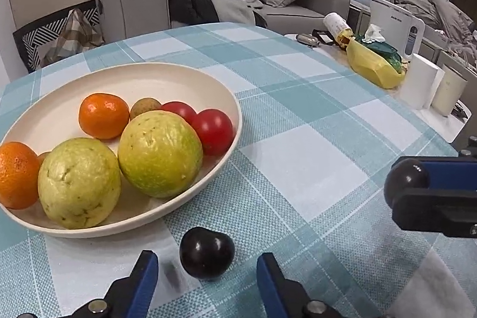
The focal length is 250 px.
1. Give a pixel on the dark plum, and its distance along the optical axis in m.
(207, 254), 0.136 meters
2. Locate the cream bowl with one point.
(48, 114)
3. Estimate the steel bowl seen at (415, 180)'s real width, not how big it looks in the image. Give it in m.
I'd need a view that shows the steel bowl, and this one doesn't.
